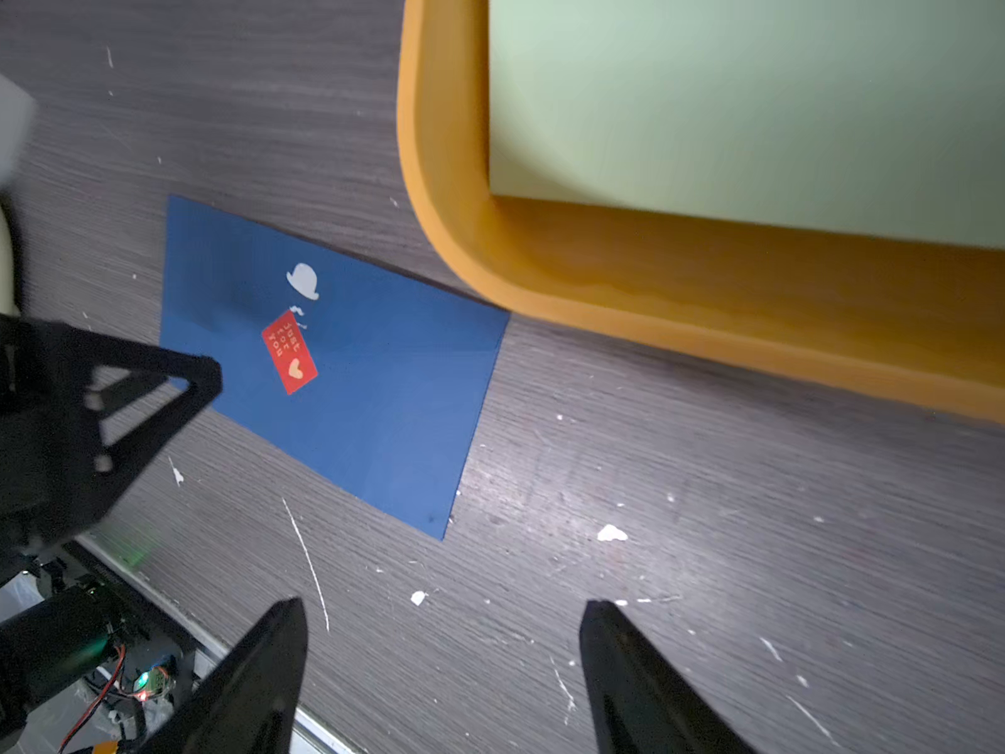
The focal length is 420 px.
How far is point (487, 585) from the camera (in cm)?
20.6
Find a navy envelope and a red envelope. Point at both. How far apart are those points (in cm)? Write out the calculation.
Navy envelope: at (379, 422), depth ≈ 21.8 cm
Red envelope: at (282, 333), depth ≈ 23.6 cm
Gap in the image plane ≈ 7.2 cm
Depth gap = 23.6 - 21.8 = 1.8 cm
Distance = √(gap in the image plane² + depth gap²) = √(7.2² + 1.8²) = 7.4 cm
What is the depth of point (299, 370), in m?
0.235
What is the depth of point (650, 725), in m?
0.062
